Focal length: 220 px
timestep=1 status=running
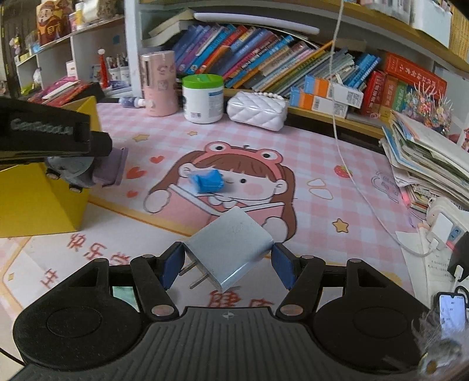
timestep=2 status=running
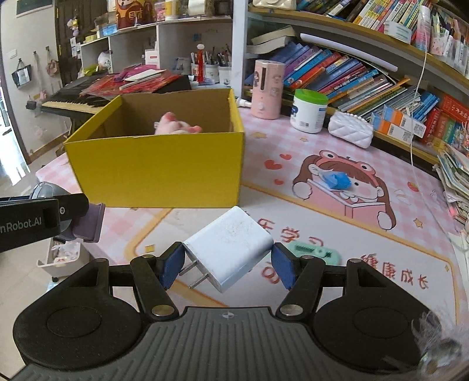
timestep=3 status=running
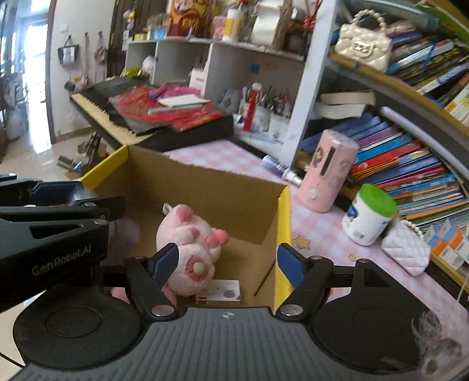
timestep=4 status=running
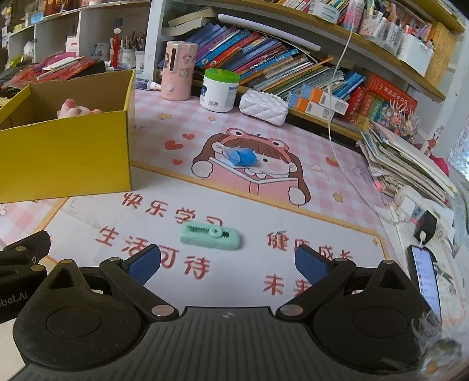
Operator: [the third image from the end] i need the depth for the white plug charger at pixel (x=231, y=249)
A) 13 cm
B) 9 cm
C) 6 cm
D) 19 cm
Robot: A) 13 cm
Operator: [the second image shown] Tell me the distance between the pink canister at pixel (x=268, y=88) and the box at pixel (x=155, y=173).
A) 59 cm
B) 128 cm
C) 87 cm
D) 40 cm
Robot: D) 40 cm
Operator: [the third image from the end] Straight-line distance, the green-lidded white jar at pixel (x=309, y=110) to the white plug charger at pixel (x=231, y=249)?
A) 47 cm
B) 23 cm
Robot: A) 47 cm
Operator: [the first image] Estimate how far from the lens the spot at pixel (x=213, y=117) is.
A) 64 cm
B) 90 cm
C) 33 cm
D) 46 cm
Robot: D) 46 cm
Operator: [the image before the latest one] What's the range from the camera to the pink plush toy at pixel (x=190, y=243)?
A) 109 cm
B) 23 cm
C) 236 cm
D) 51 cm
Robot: B) 23 cm
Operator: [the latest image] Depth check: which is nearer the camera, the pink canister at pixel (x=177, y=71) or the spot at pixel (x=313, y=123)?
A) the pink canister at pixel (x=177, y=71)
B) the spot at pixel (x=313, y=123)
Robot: A) the pink canister at pixel (x=177, y=71)
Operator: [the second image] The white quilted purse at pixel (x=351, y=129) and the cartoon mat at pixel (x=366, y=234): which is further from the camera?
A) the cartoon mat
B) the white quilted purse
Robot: B) the white quilted purse
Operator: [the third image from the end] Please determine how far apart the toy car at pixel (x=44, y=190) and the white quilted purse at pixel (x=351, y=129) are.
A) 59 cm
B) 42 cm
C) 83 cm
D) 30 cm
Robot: A) 59 cm
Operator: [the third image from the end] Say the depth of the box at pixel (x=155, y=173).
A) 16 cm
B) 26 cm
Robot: B) 26 cm
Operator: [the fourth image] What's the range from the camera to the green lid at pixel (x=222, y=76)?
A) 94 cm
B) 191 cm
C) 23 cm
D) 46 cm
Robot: D) 46 cm
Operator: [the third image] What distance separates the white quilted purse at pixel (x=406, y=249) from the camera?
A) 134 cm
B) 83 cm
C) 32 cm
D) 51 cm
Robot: C) 32 cm
